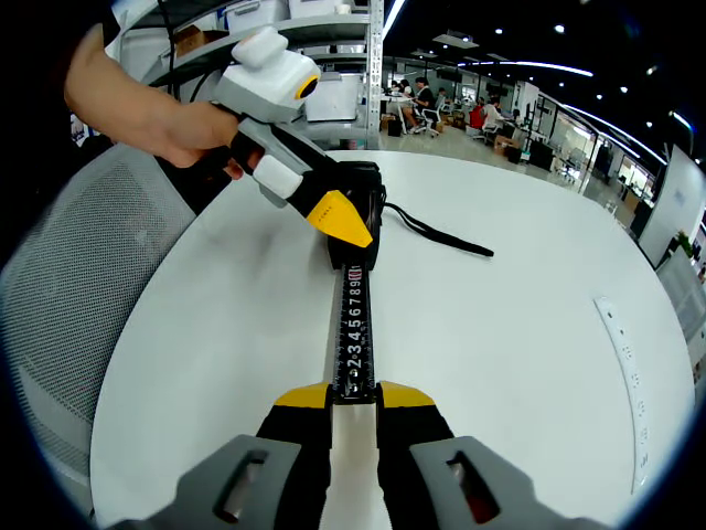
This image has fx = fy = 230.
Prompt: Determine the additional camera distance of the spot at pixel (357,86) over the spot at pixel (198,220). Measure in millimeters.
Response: 541 millimeters

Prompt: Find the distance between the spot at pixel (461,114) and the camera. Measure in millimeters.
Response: 4085 millimeters

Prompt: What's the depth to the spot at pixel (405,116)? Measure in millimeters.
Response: 3425 millimeters

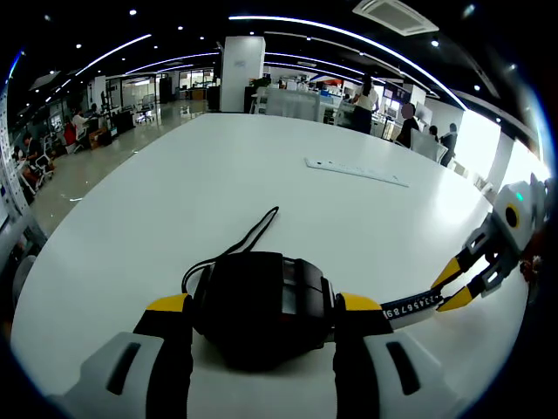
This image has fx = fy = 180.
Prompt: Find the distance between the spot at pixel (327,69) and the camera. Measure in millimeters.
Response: 4819 millimeters

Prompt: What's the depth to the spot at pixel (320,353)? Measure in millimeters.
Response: 114 millimeters

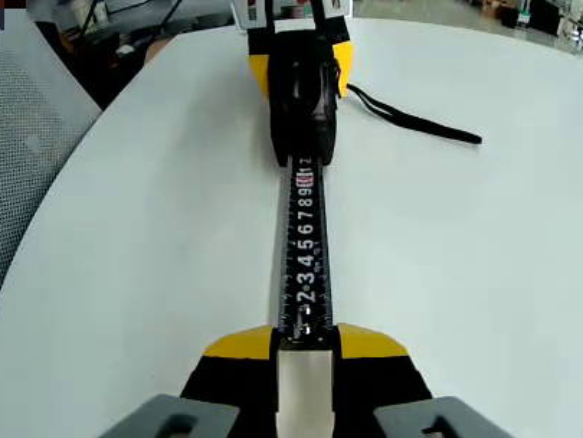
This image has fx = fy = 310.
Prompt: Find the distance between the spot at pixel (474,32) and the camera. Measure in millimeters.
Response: 426 millimeters

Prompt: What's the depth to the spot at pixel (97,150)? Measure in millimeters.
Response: 263 millimeters

